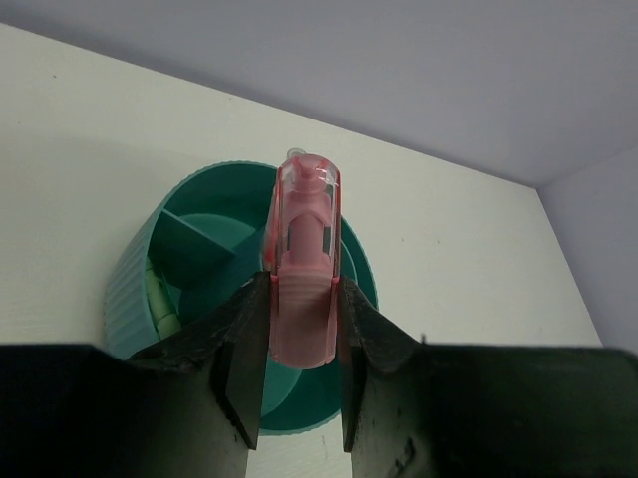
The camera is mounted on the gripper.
the point at column 432, row 170 depth value (cm): 60.4
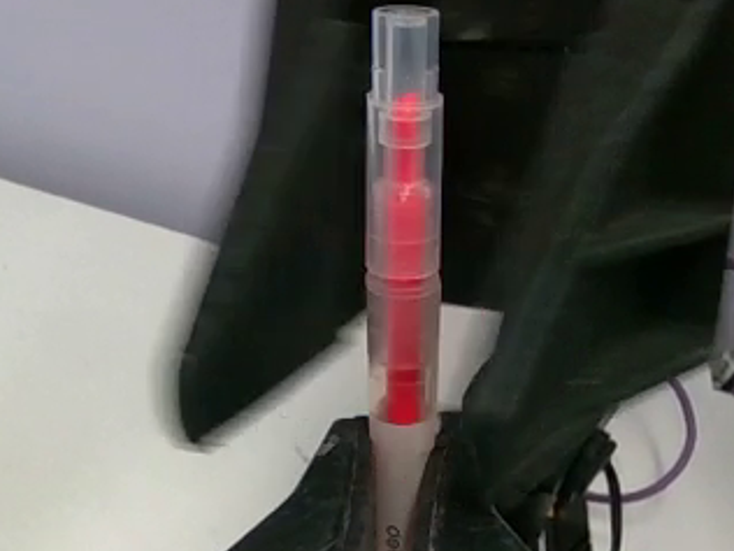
the point at column 291, row 298 depth value (cm): 14.8
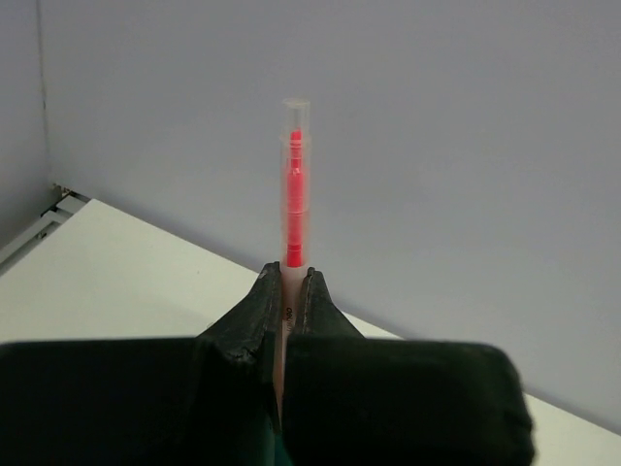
the point at column 122, row 116 depth value (cm): 35.5
